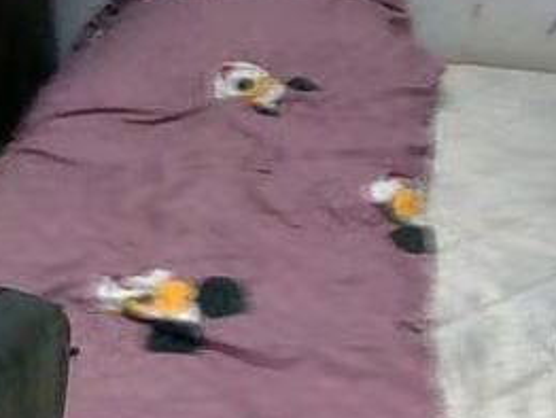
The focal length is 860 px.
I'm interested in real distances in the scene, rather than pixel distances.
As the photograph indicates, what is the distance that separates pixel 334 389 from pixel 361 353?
0.049 meters

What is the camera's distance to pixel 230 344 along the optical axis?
69.9 centimetres

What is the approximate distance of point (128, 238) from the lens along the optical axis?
827 millimetres

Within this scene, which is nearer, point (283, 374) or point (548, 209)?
point (283, 374)

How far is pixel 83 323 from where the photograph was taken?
2.364 ft

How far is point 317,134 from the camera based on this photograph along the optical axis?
101.8cm

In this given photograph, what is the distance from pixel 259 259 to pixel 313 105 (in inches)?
13.42

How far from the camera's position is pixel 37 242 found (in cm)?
81.8

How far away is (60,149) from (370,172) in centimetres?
34.7

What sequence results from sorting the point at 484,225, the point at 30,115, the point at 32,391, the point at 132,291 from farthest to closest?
the point at 30,115, the point at 484,225, the point at 132,291, the point at 32,391

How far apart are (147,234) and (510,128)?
54.2 centimetres

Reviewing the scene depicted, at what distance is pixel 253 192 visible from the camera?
0.897m

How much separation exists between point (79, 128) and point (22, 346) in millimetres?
954

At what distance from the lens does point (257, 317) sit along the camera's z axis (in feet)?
2.402

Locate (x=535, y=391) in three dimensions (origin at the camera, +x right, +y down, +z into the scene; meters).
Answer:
(0.209, 0.149, 0.700)

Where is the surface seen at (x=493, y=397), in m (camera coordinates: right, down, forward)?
(0.173, 0.152, 0.690)

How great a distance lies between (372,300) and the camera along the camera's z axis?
76.4 centimetres

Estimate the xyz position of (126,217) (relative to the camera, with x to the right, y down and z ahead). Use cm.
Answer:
(-15.2, 0.9, 86.1)

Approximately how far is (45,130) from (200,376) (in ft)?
1.504

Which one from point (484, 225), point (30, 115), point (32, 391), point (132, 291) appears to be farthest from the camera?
point (30, 115)

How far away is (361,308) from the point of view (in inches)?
29.58

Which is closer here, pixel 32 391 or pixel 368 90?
pixel 32 391

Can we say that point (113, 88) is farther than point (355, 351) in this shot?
Yes
